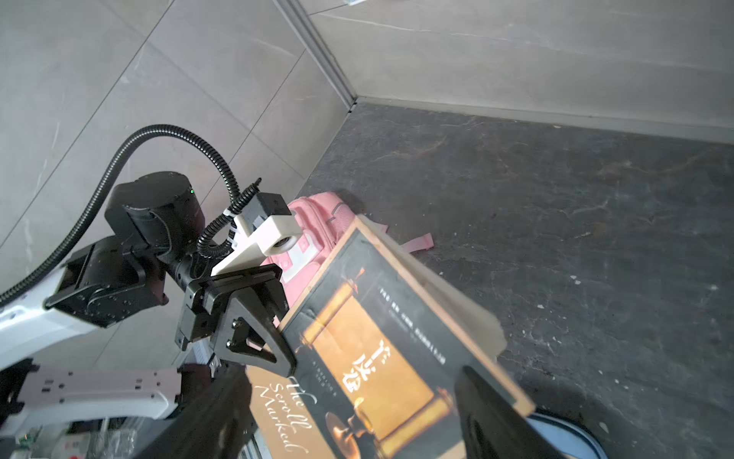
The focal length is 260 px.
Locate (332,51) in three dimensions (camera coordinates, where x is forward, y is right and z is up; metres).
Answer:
(0.713, -0.054, 0.461)

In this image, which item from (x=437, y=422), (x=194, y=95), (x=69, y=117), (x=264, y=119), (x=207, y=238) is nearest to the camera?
(x=437, y=422)

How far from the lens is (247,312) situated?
8.78 inches

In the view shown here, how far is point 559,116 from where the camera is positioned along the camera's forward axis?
44.1cm

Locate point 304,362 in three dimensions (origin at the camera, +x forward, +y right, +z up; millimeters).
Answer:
(213, -39, -103)

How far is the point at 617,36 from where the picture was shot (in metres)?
0.317

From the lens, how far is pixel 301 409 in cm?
21.7

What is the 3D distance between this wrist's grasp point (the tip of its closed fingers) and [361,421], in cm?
12.7

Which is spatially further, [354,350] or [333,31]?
[333,31]

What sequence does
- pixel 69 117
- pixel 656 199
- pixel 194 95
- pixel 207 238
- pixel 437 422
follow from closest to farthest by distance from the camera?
pixel 437 422, pixel 207 238, pixel 656 199, pixel 69 117, pixel 194 95

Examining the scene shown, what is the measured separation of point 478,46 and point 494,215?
272 mm

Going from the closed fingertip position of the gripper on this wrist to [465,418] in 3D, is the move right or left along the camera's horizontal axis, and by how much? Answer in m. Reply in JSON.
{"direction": "right", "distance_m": 0.039}

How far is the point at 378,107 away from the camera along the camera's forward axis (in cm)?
70.8

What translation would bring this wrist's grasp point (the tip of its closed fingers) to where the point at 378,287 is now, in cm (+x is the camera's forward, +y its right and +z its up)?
(8.4, 1.9, 1.3)

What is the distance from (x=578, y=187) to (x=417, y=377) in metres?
0.377

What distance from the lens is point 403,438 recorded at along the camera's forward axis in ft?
0.572

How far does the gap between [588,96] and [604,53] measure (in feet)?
0.226

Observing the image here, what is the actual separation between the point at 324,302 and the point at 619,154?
1.478ft

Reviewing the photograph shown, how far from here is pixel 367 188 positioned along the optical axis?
606 millimetres

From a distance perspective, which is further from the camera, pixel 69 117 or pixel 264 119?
pixel 264 119

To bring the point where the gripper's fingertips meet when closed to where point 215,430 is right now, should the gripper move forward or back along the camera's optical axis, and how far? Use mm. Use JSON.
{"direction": "back", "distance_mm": 22}

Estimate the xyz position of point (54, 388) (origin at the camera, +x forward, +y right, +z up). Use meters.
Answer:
(0.366, -0.426, -0.213)

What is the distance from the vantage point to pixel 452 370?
0.516 ft

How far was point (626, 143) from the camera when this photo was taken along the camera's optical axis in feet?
1.180

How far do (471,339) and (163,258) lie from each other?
28.0 cm

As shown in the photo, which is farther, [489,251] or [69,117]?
[69,117]

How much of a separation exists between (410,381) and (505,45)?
48.4cm
